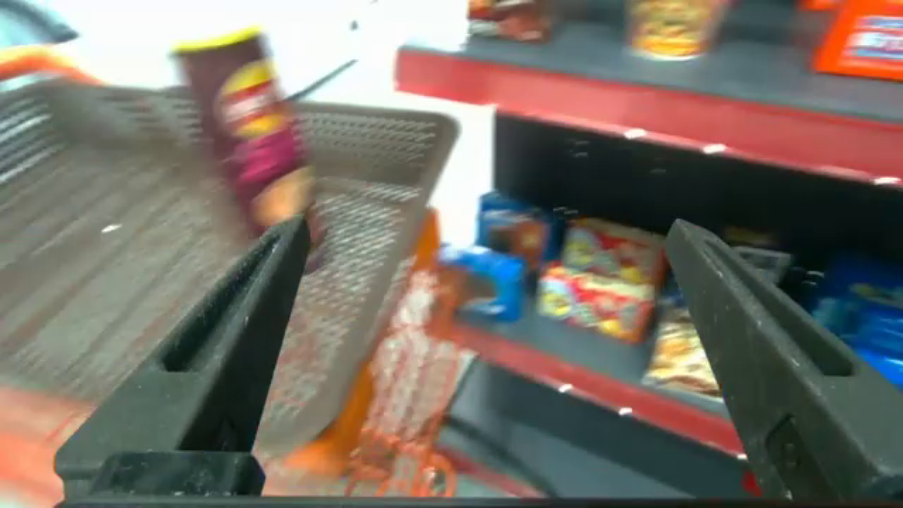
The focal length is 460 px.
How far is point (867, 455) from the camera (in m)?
0.064
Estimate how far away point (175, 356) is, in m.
0.081
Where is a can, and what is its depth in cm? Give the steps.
Pixel: (249, 119)
Opposite edges: (222, 167), (296, 136)
Size in pixels = √((296 - 222)² + (167 - 136)²) = 80 px
Physical size ≈ 5.2 cm
Depth = focal length × physical size / size in pixels = 460 × 5.2 / 80 = 29.9 cm
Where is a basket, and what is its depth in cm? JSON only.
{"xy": [151, 219], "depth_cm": 45.8}
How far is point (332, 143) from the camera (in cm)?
47.0
